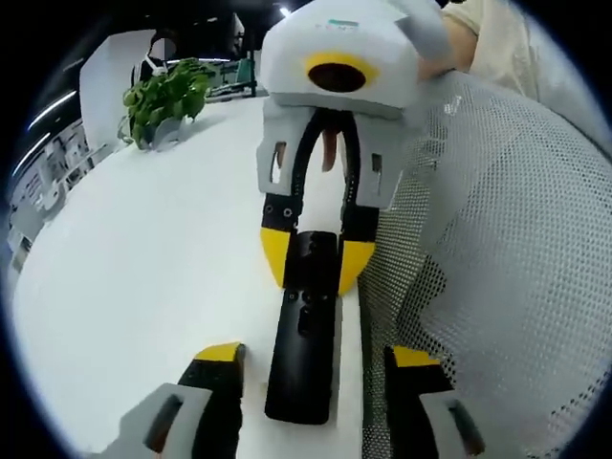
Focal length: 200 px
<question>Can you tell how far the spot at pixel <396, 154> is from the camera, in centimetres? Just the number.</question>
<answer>10.7</answer>
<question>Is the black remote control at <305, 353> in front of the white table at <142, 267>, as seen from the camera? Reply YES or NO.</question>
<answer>YES</answer>
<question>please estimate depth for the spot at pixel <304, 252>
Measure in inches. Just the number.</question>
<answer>6.3</answer>
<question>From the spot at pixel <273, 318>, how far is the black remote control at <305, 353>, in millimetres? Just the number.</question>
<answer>41</answer>
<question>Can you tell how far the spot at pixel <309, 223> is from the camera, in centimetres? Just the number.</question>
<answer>21.4</answer>
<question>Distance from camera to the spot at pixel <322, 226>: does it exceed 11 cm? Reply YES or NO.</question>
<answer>YES</answer>
